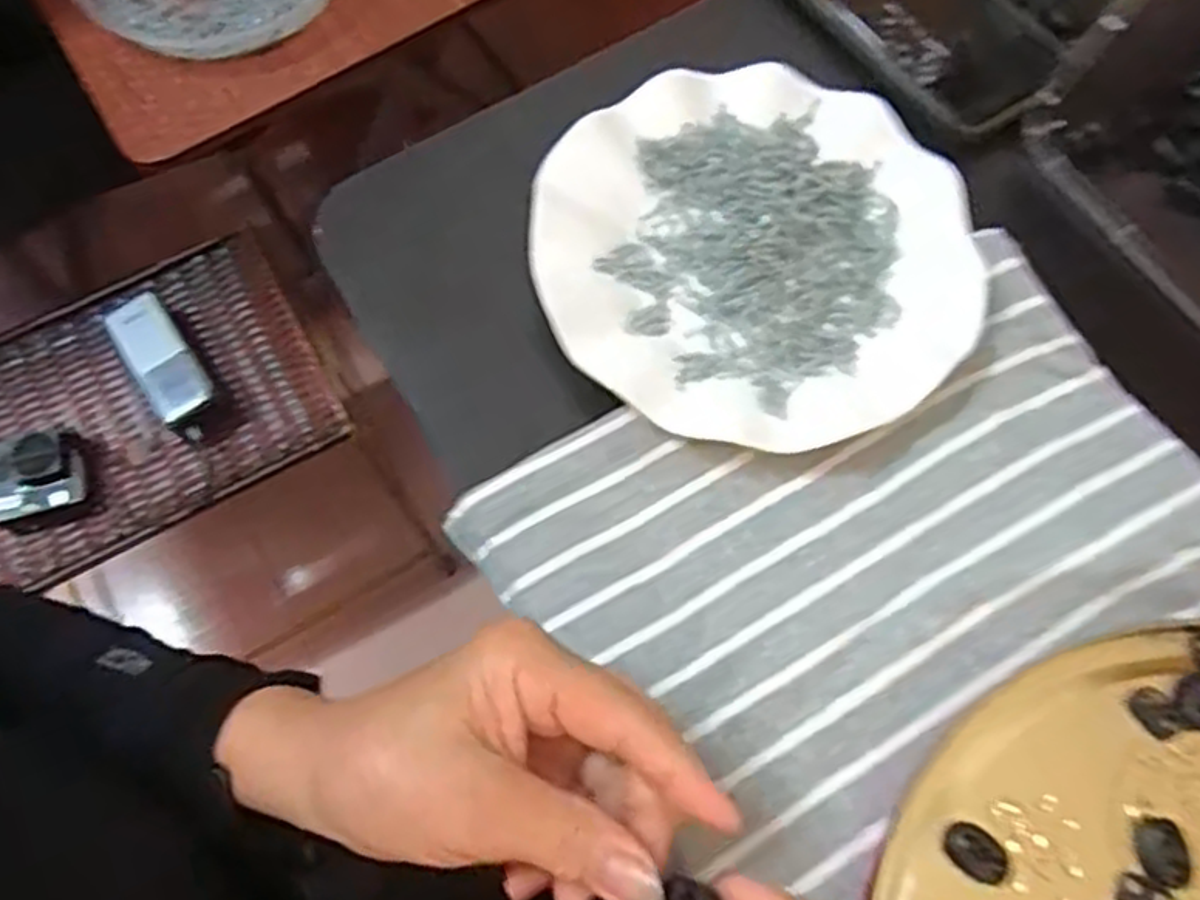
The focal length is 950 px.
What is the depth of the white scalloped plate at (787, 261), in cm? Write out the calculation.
Edges: (527, 264), (987, 267)
Actual size ≈ 20.0 cm
Size in the image = √((987 − 527)² + (267 − 264)²) = 460 px
Depth = focal length × actual size ÷ size in the image = 950 × 20.0 ÷ 460 = 41.3 cm
